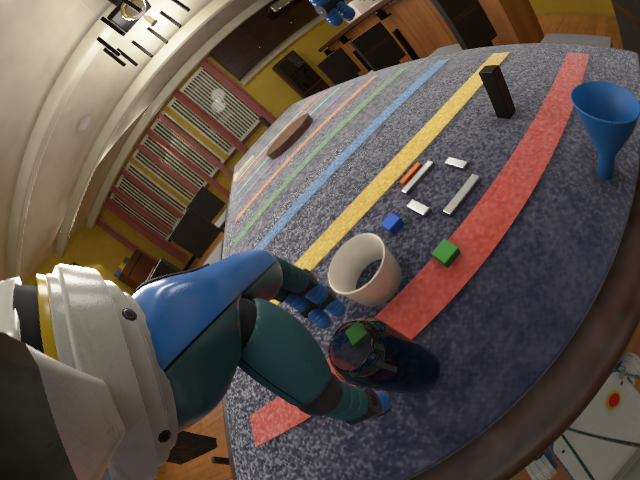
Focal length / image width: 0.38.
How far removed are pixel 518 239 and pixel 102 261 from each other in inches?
242.45

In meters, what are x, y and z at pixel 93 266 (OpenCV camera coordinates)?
(-4.720, 0.552, 3.475)

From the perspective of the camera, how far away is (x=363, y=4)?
103.31 inches

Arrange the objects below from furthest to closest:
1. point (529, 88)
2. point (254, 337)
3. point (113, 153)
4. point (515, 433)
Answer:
point (113, 153)
point (529, 88)
point (515, 433)
point (254, 337)

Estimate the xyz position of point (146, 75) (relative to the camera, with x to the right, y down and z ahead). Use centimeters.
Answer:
(-254.2, -241.1, 232.5)

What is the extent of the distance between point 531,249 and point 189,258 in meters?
6.578

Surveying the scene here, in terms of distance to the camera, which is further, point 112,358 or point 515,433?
point 515,433

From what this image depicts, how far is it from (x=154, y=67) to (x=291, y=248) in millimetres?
3837

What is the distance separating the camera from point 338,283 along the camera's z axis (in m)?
0.378

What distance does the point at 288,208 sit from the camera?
0.829 metres

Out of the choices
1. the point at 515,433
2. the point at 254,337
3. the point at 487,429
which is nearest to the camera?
the point at 254,337

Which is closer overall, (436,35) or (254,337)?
(254,337)

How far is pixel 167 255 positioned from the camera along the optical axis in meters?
5.429

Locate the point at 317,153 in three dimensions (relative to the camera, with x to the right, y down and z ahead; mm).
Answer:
(-10, -357, 959)

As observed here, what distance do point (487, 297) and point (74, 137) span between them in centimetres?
406.3

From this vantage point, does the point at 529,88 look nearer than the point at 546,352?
No

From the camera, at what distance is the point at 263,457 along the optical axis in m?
0.297

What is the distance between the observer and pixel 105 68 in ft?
4.934

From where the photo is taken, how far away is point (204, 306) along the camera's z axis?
6.4 centimetres

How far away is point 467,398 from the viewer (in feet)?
0.615

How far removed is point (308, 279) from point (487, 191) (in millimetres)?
319

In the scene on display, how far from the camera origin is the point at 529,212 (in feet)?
0.796

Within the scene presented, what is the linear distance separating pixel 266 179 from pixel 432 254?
117.9 centimetres
